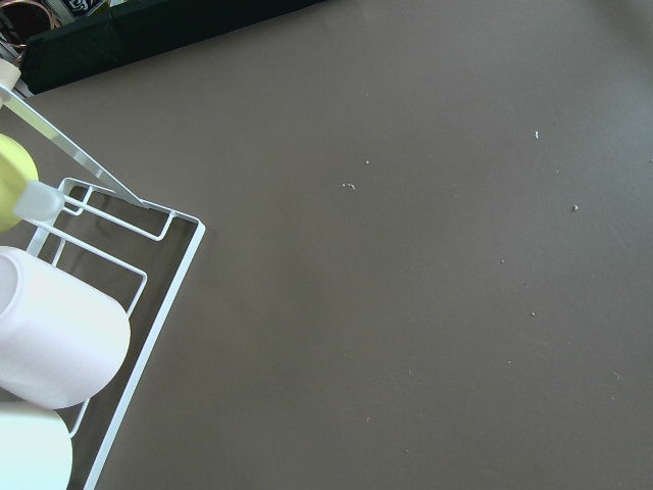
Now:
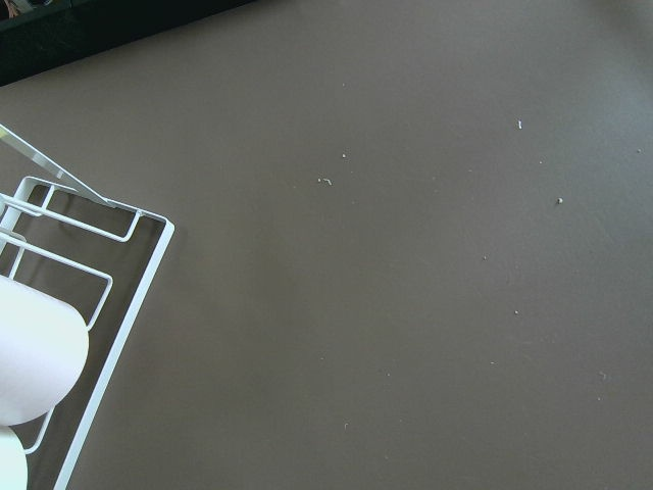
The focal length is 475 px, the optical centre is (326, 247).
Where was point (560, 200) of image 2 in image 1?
[576, 207]
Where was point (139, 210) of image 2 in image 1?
[172, 211]
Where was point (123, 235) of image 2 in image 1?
[158, 234]
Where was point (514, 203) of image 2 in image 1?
[531, 210]
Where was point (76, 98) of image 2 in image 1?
[112, 104]
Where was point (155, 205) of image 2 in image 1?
[188, 207]
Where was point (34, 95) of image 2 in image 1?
[73, 101]
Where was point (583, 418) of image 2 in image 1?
[597, 416]
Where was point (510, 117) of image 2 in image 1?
[527, 128]
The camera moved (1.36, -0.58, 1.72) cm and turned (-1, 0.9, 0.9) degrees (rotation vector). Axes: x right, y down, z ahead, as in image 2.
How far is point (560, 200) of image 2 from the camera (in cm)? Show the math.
Same point in image 1: (576, 207)
Lens distortion: small
Without the rotation = (576, 207) rotated by (1, -0.9, -0.9) degrees = (566, 195)
Disparity in x = 566 − 560 = 6 px, too small to triangulate
Depth by eye ≈ 37.0 cm
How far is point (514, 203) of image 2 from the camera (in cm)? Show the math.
Same point in image 1: (531, 210)
Lens distortion: small
Without the rotation = (531, 210) rotated by (1, -0.9, -0.9) degrees = (522, 199)
Disparity in x = 522 − 514 = 8 px, too small to triangulate
Depth by eye ≈ 37.1 cm
